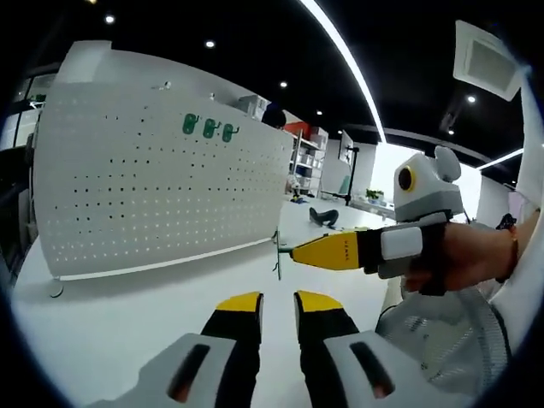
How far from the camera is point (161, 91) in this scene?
0.822 ft

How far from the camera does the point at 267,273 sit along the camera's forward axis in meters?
0.42

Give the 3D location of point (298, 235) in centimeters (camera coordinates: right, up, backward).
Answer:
(10.8, -13.2, -74.1)

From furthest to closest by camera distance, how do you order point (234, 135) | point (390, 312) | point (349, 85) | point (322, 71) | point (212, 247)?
point (349, 85) → point (322, 71) → point (212, 247) → point (234, 135) → point (390, 312)

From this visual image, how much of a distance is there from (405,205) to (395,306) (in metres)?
0.27

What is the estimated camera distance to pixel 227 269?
0.41m

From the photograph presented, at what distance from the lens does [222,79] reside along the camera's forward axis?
8.623ft

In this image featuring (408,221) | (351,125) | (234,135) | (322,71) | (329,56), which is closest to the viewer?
(408,221)

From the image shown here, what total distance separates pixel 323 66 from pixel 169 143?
10.576 feet

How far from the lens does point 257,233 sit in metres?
0.59

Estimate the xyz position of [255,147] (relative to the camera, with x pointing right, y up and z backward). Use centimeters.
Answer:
(-4.6, 15.6, -48.2)

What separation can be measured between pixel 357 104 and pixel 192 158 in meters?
4.33

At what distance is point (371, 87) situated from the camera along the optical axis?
8.284ft

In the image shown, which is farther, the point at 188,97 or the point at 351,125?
the point at 351,125

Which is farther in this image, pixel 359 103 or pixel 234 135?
pixel 359 103

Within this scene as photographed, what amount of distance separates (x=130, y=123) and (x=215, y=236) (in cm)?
34.1

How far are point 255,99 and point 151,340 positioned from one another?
10.612 ft

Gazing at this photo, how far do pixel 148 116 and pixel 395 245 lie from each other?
0.40 meters

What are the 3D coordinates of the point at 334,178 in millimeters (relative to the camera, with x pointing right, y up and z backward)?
(1868, 781, -5206)

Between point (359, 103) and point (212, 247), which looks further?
point (359, 103)

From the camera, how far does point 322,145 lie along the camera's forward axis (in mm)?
4791

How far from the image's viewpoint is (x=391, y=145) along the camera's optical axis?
4.52 meters

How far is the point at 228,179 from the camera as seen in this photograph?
17.54 inches
